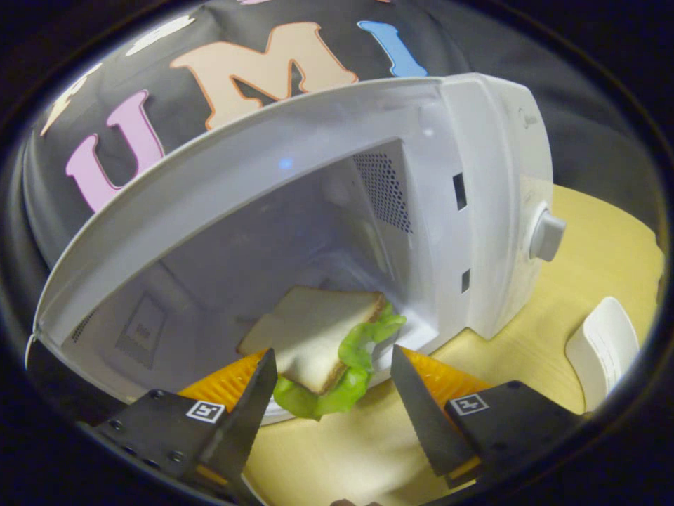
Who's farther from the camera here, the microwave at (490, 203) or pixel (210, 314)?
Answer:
Probably pixel (210, 314).
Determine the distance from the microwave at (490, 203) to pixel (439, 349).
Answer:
approx 172 mm
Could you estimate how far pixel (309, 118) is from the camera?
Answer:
71 mm from the camera.
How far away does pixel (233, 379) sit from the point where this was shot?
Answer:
The camera is 91 mm from pixel (233, 379).
